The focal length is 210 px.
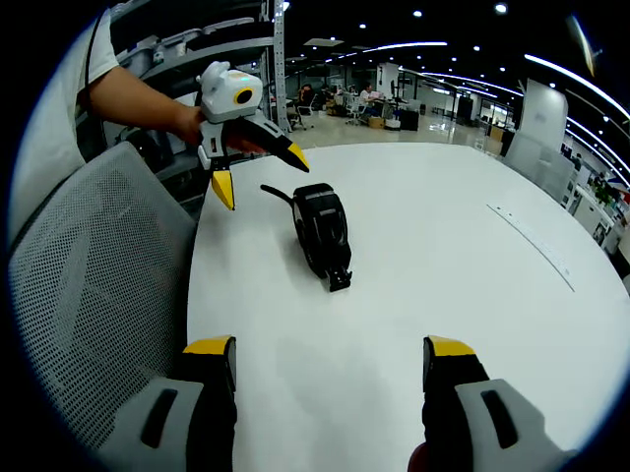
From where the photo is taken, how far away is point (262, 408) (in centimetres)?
12.7

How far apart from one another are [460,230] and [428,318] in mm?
189

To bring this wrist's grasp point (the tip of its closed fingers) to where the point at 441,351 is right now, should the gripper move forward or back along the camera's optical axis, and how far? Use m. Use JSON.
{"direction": "back", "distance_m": 0.050}

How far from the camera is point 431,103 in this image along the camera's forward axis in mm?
4470

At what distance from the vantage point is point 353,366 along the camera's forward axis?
0.521 feet

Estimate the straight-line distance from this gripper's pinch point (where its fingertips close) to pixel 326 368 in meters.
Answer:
0.06

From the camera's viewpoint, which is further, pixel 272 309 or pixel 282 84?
pixel 282 84

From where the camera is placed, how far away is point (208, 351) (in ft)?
0.26

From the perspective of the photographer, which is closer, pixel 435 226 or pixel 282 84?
pixel 435 226

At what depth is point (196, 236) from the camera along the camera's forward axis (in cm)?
29.7

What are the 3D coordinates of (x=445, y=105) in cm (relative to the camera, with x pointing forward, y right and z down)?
(439.4, 358.7, -400.0)

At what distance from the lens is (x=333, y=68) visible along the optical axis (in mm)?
4658

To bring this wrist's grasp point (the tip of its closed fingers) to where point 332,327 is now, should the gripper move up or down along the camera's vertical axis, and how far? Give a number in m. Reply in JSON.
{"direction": "down", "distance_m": 0.021}

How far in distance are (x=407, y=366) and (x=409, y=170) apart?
461 mm

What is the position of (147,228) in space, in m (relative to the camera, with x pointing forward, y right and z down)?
(0.202, -0.231, -0.017)

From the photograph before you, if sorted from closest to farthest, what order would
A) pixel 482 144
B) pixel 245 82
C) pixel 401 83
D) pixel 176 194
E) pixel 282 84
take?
pixel 245 82
pixel 282 84
pixel 176 194
pixel 482 144
pixel 401 83

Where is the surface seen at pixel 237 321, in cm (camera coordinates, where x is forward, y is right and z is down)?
(19.2, -8.9, 8.2)

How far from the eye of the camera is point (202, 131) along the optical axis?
210 millimetres

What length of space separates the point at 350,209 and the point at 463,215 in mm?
219

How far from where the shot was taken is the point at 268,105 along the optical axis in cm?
128.4

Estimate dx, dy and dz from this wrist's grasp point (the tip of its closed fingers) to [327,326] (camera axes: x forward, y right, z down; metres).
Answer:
(0.064, 0.000, 0.021)

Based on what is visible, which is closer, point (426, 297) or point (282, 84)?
point (426, 297)

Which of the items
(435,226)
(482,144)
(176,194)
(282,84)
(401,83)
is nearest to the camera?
(435,226)

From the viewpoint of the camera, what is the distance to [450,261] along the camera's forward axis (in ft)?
0.81

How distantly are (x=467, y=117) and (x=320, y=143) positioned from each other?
4.82 metres

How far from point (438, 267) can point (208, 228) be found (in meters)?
0.35

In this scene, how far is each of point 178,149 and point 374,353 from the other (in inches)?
53.58
